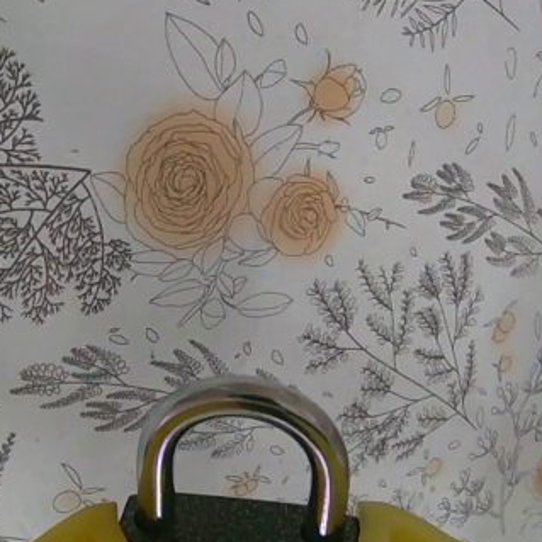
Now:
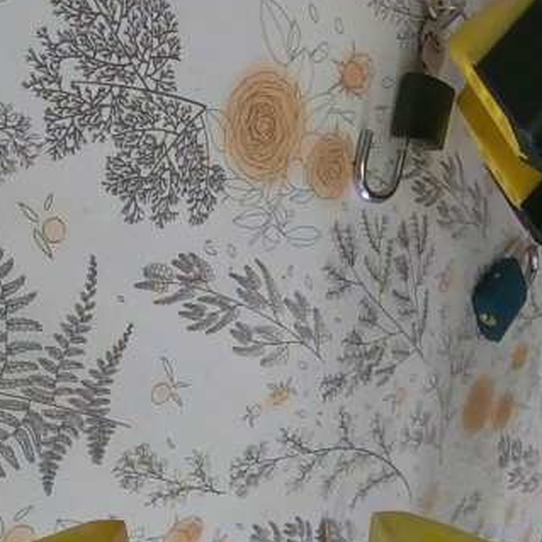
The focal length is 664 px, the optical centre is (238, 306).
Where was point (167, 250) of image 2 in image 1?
[53, 347]
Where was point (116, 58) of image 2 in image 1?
out of view
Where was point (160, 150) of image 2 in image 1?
[25, 233]
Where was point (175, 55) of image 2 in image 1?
[33, 114]
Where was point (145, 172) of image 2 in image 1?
[6, 262]
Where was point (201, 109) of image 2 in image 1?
[83, 175]
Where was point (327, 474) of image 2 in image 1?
out of view
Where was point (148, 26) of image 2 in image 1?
out of view
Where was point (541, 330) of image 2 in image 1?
out of view
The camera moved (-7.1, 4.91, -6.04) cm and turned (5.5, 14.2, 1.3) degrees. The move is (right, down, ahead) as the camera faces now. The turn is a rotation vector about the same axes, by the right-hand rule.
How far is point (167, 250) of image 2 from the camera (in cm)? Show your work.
In image 1: (53, 347)
Lens distortion: small
Corrected for the turn = (53, 347) rotated by (-5.5, -14.2, -1.3) degrees = (-144, 427)
Shift in x = -144 - 167 = -311 px
Pixels from centre = -144 - 238 = -382 px
Depth = (focal length × move right - pixels from centre × move ahead) / shift = (664 × (-7.1) - (-382) × (-6.04)) / (-311) = (-4714.4 - 2307.28) / (-311) = -7021.68 / (-311) = 22.6 cm
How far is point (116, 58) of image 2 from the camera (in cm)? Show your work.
In image 1: out of view, so can't triangulate
Estimated depth ≈ 19.7 cm
